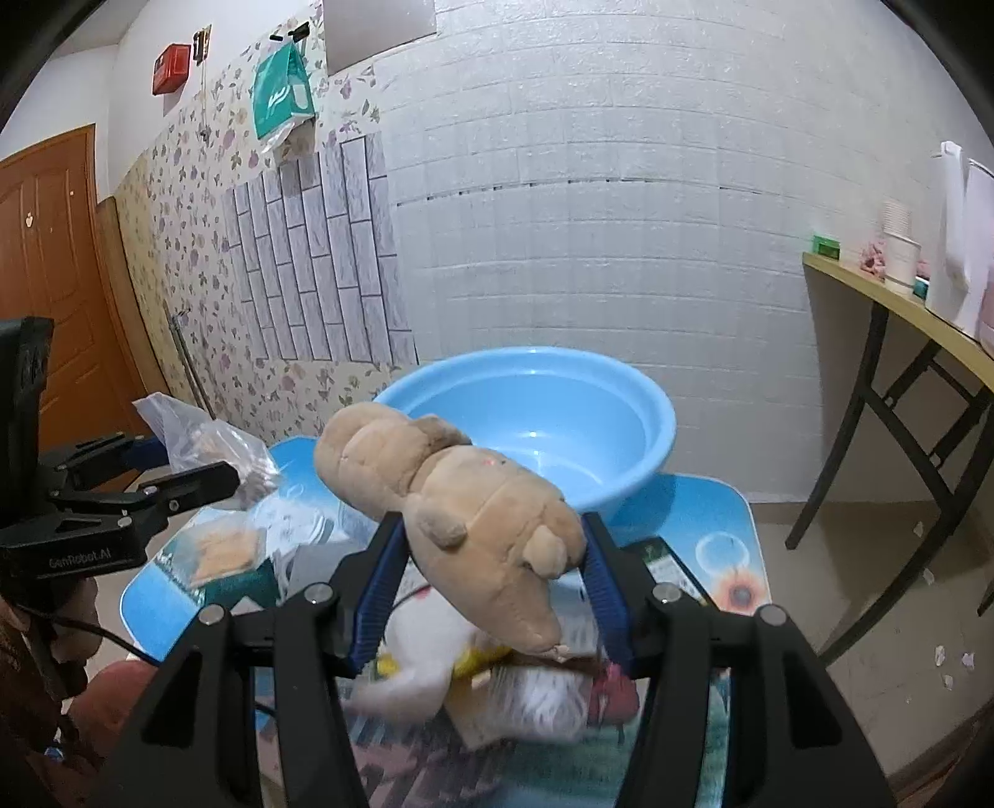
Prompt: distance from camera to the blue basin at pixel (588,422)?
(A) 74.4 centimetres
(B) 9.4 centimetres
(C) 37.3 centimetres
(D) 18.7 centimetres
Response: C

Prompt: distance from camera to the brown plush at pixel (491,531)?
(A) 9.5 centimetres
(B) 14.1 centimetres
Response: A

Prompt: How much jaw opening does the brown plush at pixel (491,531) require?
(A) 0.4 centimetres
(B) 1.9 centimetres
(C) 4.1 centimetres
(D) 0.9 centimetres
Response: C

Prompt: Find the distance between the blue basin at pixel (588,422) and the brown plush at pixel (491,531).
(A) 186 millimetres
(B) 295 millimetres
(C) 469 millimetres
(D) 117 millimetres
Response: B

